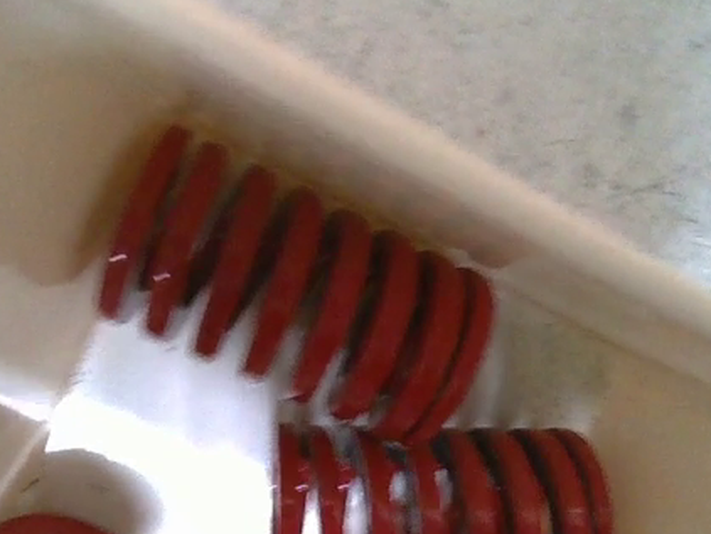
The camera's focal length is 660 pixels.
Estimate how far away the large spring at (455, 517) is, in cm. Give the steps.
Physical size ≈ 5.2 cm
Edge pixels: (273, 515), (610, 519)
Size in pixels = √((610 − 273)² + (519 − 515)²) = 337 px
Depth = focal length × physical size / size in pixels = 660 × 5.2 / 337 = 10.2 cm
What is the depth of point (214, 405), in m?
0.119
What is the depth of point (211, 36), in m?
0.103
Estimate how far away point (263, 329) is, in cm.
8.8
